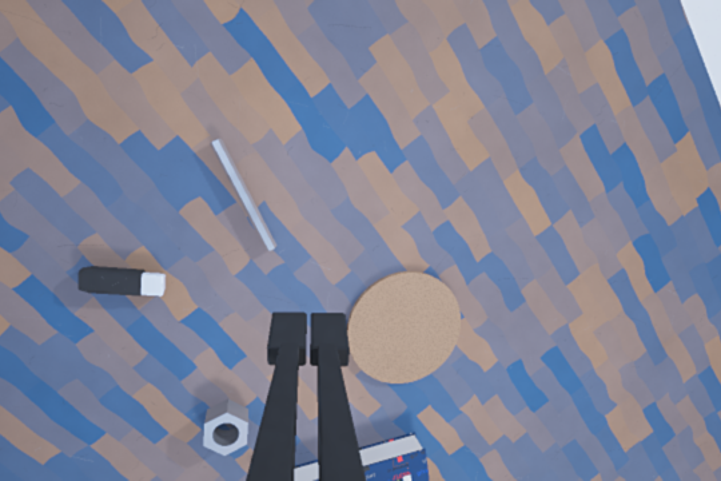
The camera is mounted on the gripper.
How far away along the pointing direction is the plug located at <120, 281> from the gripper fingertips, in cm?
Something like 11.4 centimetres.

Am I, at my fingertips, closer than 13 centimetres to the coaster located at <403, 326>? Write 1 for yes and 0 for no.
0

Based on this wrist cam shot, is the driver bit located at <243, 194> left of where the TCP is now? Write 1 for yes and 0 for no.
1

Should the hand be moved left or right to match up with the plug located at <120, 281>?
It's left for the plug located at <120, 281>.

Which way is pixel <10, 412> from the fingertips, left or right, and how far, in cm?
For pixel <10, 412>: 21.7 centimetres to the left.

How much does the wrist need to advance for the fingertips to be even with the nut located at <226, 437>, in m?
Approximately 0.094 metres.

